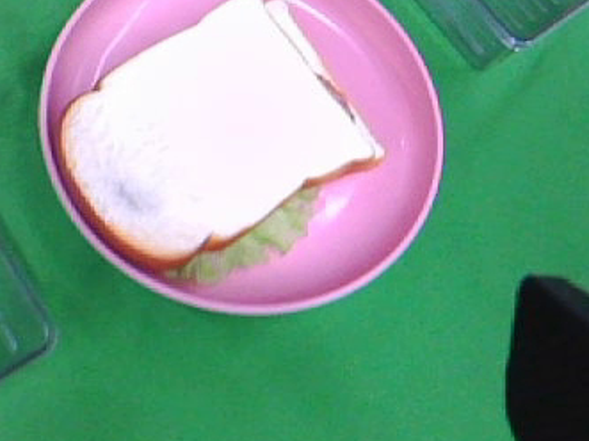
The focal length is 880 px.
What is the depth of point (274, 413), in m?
0.430
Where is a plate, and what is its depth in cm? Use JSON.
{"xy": [371, 214], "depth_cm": 47.0}
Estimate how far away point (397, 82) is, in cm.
49.1
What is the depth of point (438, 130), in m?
0.470
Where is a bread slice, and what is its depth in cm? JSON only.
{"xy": [228, 116], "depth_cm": 42.9}
